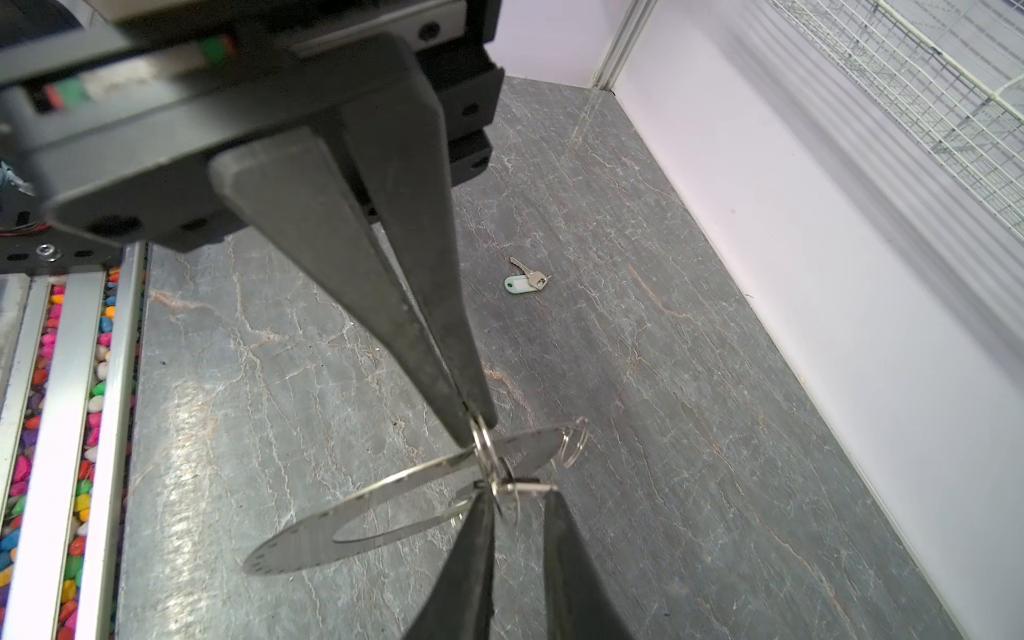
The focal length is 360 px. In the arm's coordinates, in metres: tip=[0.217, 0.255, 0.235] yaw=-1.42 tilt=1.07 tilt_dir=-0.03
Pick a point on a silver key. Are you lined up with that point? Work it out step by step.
Silver key: at (527, 487)
Going straight down, the gripper lands at: (418, 541)
Error right in the picture ≈ 0.005 m
Error up in the picture ≈ 0.006 m
Picture right, in the arm's axes = (cos(yaw), sin(yaw)) = (cos(-1.42), sin(-1.42)) = (0.150, -0.989)
Picture up, in the arm's axes = (-sin(yaw), cos(yaw)) = (0.989, 0.150)
Move = error right × picture right + error up × picture up = 0.005 × (0.150, -0.989) + 0.006 × (0.989, 0.150) = (0.007, -0.004) m
Target = tip + move = (0.217, 0.255) + (0.007, -0.004) = (0.224, 0.251) m
Length of the move = √(0.007² + (-0.004)²) = 0.008 m
Lined up (within 0.02 m)? 0.008 < 0.02, so yes
